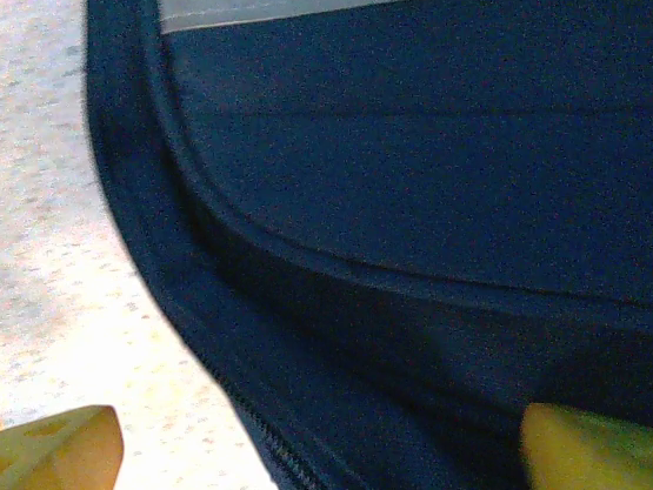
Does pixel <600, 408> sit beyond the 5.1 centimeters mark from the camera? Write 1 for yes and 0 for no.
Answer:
1
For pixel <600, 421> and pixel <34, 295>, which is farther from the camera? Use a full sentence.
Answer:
Checking pixel <600, 421> against pixel <34, 295>, the farther from the camera turns out to be pixel <34, 295>.
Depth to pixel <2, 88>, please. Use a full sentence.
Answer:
The range from the camera to pixel <2, 88> is 19.9 centimeters.
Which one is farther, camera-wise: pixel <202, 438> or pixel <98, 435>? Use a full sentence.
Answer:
Measured from the camera, the farther of pixel <202, 438> and pixel <98, 435> is pixel <202, 438>.
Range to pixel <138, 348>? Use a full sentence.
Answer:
From the lens, pixel <138, 348> is about 17.9 centimeters away.
